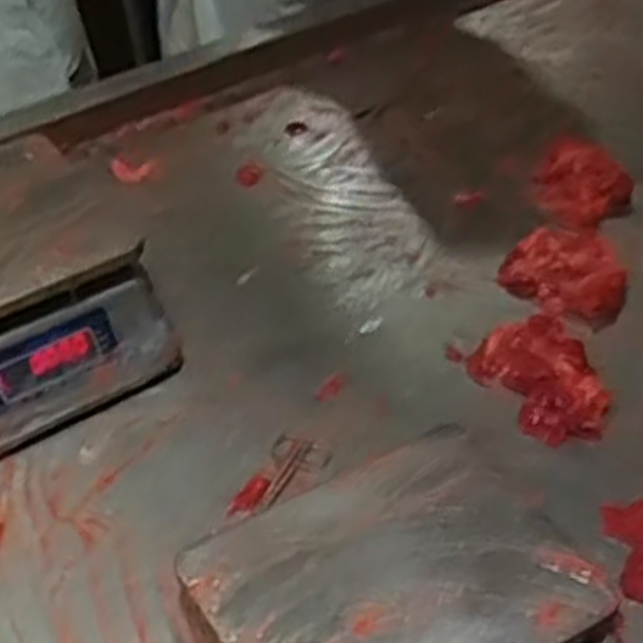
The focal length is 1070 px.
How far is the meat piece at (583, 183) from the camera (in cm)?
105.8
